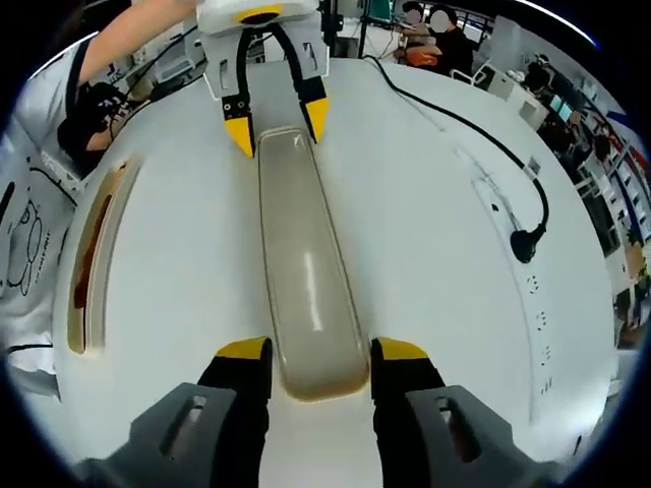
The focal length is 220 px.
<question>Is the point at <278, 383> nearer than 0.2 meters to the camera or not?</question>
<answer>Yes.</answer>
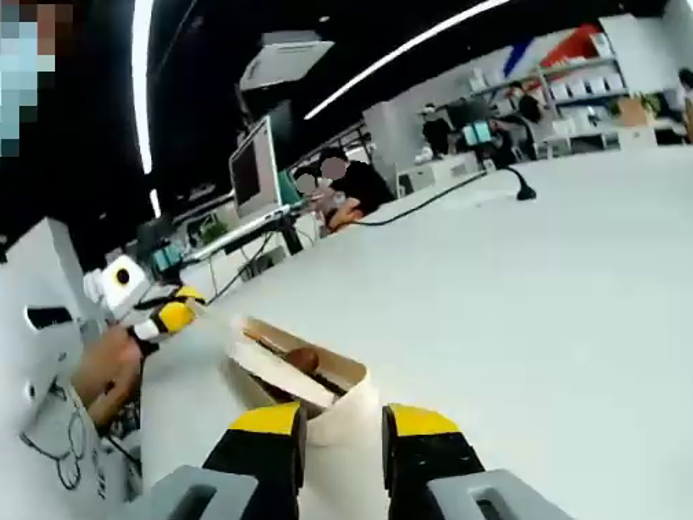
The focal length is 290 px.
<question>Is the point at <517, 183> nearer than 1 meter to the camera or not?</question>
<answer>Yes.</answer>
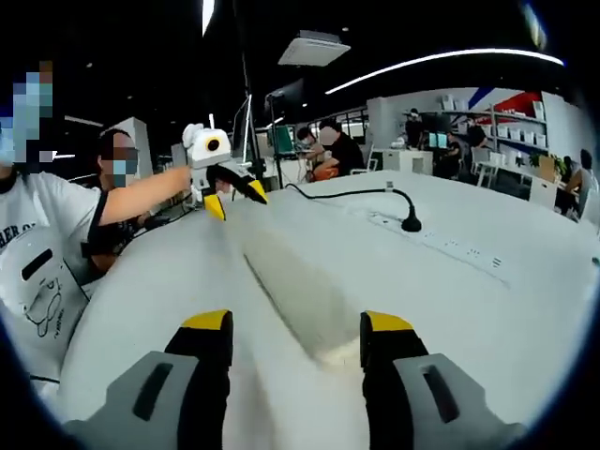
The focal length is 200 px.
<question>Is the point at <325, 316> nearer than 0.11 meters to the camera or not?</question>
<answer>No.</answer>
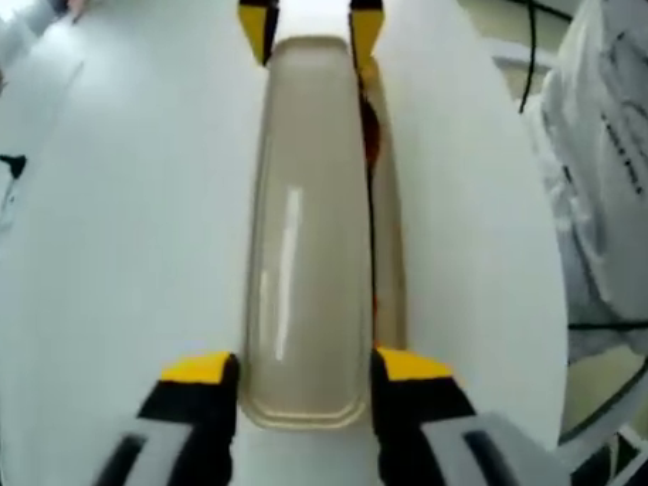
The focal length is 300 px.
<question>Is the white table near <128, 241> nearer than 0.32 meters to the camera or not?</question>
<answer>Yes.</answer>
